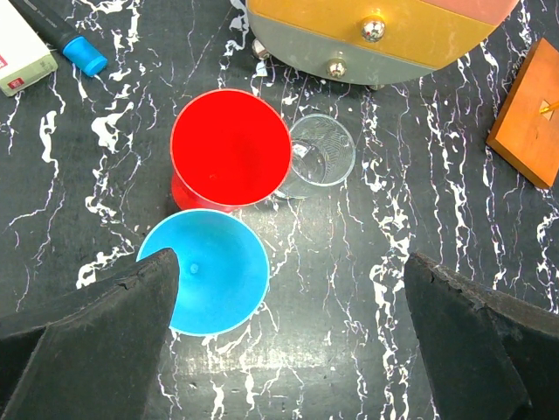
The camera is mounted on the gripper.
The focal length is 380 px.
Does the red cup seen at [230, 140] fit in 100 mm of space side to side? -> Yes.
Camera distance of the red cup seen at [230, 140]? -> 30.9 cm.
